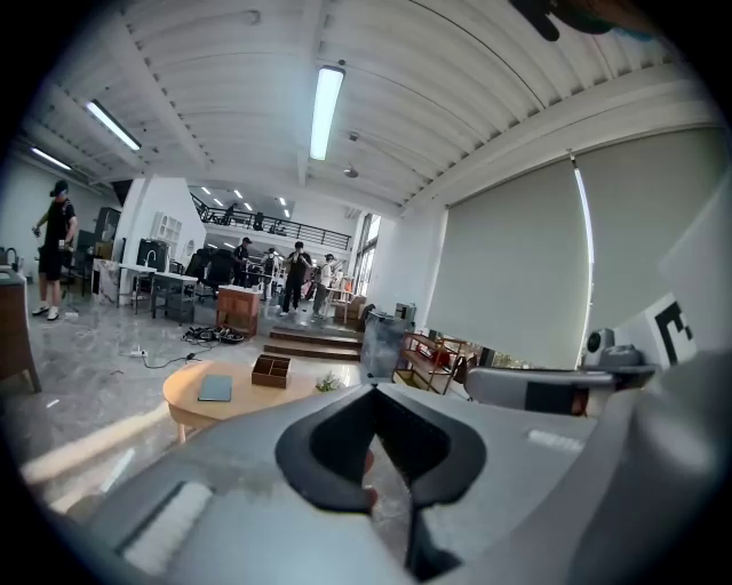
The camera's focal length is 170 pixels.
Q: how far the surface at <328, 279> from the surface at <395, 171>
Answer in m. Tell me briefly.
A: They're about 2.61 meters apart.
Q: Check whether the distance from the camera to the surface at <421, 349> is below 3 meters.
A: yes
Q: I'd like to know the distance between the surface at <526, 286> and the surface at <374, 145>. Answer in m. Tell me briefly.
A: They're about 2.23 meters apart.
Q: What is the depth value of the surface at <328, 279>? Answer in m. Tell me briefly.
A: About 3.91 meters.
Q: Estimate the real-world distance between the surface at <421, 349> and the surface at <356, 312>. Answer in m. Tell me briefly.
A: About 2.26 meters apart.
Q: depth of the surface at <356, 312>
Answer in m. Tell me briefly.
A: It's roughly 4.12 meters from the lens.
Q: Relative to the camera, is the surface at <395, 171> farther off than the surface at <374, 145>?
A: yes
